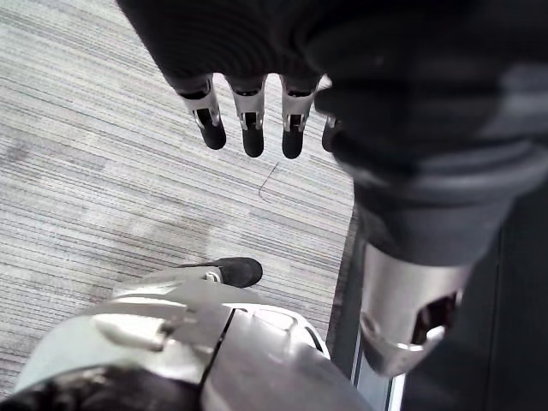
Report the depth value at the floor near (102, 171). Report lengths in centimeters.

about 53 cm

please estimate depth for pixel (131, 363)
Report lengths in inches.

about 4 in

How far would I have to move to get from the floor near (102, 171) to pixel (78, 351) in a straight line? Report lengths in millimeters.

about 518 mm

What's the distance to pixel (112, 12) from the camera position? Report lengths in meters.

about 0.59 m

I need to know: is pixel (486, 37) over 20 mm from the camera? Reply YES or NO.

YES

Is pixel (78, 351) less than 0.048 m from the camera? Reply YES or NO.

NO

